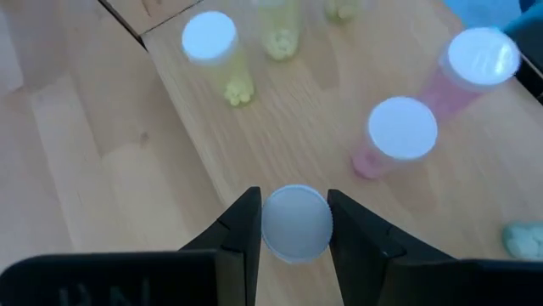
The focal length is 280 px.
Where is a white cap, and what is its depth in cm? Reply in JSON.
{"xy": [297, 213], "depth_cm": 9.8}
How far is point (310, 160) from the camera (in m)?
0.173
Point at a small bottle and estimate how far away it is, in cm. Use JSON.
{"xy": [479, 59], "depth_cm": 11.0}
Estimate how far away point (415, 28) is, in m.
0.184
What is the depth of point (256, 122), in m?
0.183
